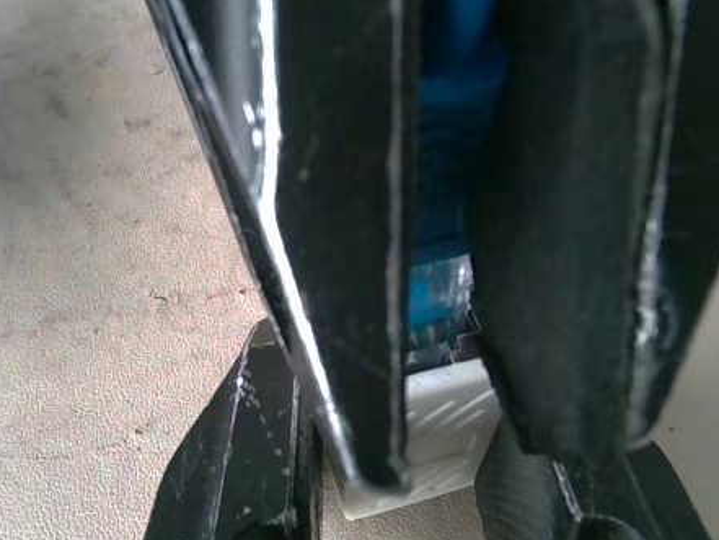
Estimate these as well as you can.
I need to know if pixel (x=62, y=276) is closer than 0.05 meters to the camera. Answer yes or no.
No
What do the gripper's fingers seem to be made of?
They seem to be made of shiny black plastic.
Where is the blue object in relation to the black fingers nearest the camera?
It is seen in the gap between the two black fingers.
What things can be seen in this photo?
Black gripper fingers, a blue object with a clear end, a whitish block-like piece and a pale textured surface are in view.
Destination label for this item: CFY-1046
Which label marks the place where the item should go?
The item should go to the place labelled CFY-1046.
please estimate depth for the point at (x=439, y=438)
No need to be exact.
~0.08 meters
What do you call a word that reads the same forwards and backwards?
A palindrome
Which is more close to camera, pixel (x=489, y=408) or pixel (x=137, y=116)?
Pixel (x=489, y=408)
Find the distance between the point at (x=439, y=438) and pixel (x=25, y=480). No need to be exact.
~0.06 meters
